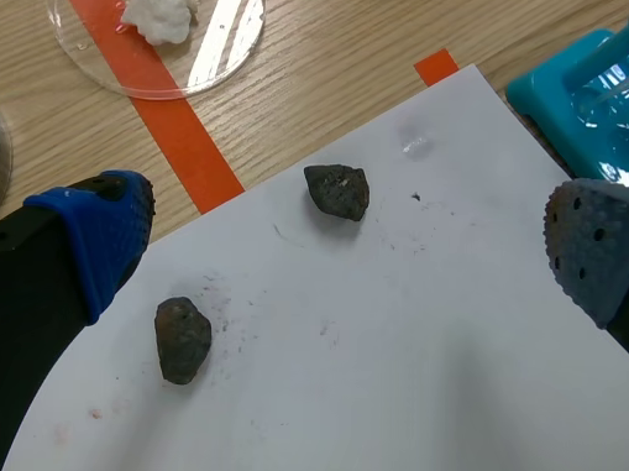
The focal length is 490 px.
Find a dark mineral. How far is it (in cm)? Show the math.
Position in the image: (182, 326)
Opposite edges: (182, 297), (182, 383)
Size in the image = 383 - 297 = 86 px
Physical size: about 2.8 cm
Depth = focal length * physical size / size in the image = 490 * 2.8 / 86 = 16.0 cm
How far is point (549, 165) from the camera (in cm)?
21.6
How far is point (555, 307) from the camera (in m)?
0.200
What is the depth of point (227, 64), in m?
0.211
